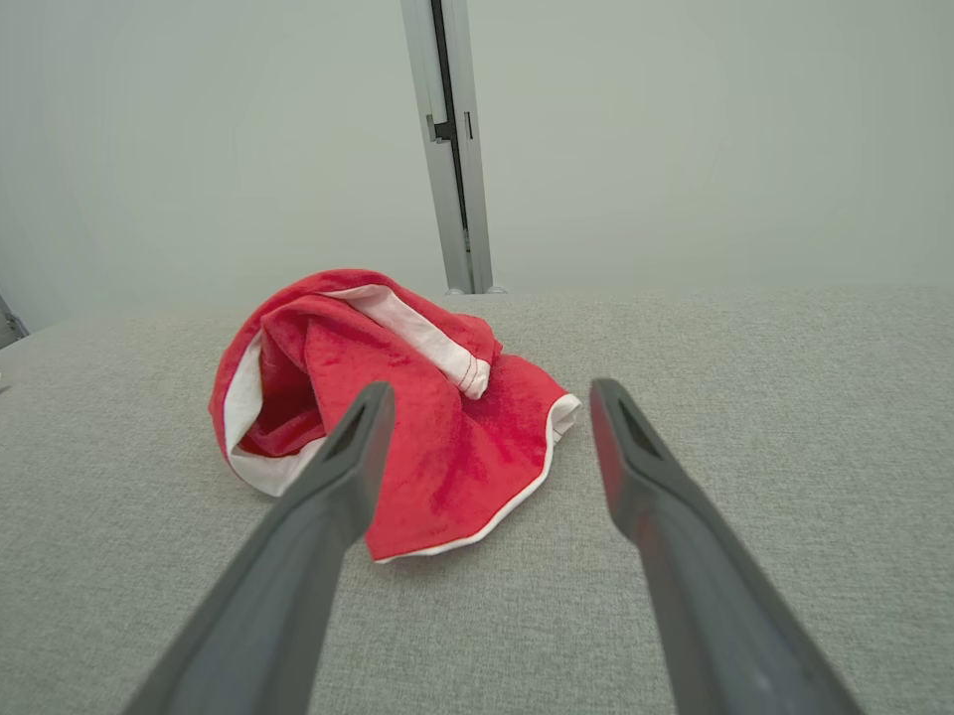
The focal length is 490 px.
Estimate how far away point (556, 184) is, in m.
0.693
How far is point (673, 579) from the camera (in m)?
0.067
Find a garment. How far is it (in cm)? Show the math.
Location: (343, 331)
Edge pixels: (242, 327), (524, 497)
Apparent size = √((524 - 242)² + (497 - 327)²) = 329 px
Actual size ≈ 16.4 cm
Depth = focal length × actual size / apparent size = 490 × 16.4 / 329 = 24.4 cm
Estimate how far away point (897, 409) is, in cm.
27.7
